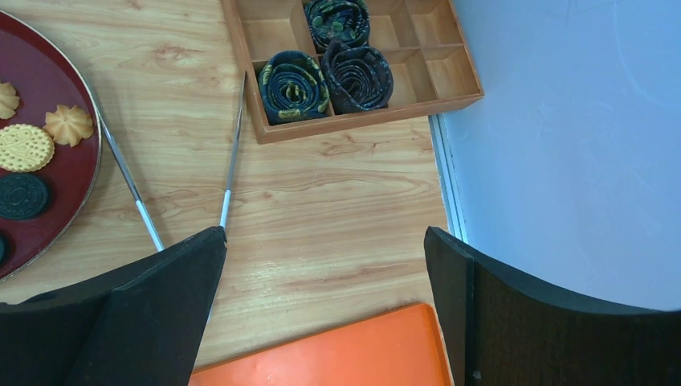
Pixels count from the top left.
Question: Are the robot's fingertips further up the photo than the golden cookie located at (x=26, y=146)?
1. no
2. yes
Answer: 1. no

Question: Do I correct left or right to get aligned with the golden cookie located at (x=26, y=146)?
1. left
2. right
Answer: 1. left

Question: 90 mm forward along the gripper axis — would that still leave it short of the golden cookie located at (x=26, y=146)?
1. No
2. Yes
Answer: 2. Yes

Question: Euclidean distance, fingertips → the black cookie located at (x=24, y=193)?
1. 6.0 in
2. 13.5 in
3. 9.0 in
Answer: 2. 13.5 in

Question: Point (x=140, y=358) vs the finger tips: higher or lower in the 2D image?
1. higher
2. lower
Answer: 2. lower

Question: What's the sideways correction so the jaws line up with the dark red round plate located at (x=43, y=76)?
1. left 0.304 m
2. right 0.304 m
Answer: 1. left 0.304 m

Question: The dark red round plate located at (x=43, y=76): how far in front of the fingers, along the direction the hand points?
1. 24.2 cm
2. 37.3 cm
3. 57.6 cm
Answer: 1. 24.2 cm

